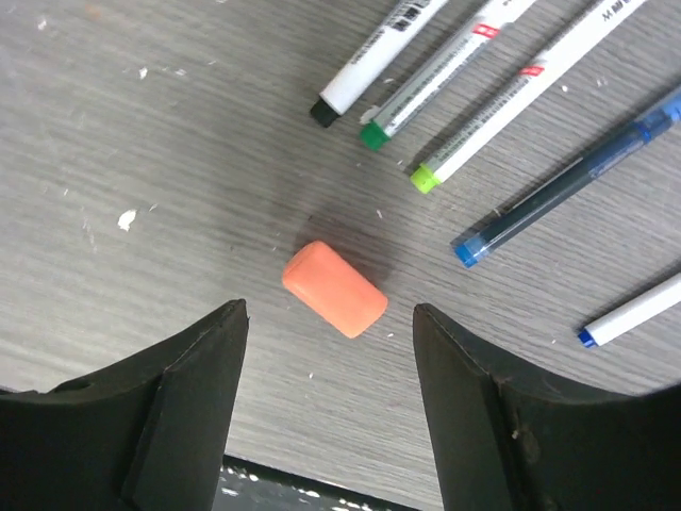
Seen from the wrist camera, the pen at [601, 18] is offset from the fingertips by 8.6 cm right.
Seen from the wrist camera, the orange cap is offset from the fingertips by 0.3 cm left.
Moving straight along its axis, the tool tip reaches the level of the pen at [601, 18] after 6.0 cm.
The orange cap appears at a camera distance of 16.3 cm.
